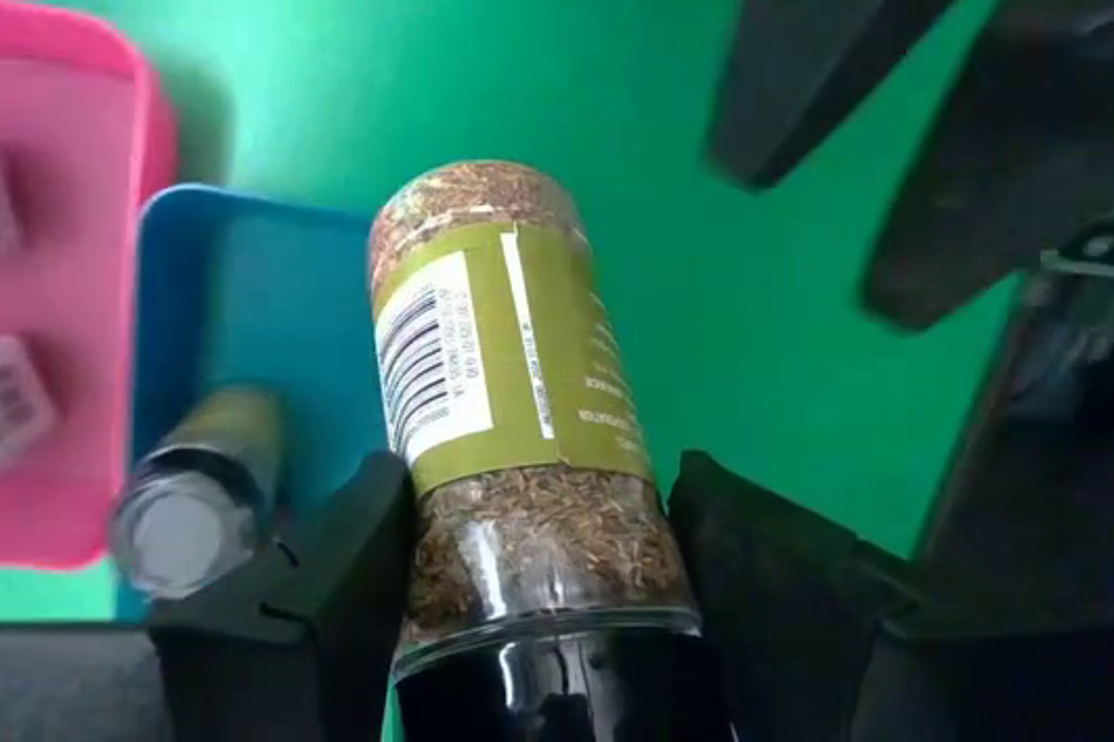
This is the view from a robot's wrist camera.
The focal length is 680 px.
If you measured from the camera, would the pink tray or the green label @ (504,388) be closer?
The green label.
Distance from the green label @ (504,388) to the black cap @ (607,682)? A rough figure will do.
~4 cm.
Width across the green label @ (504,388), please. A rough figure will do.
~4 cm.
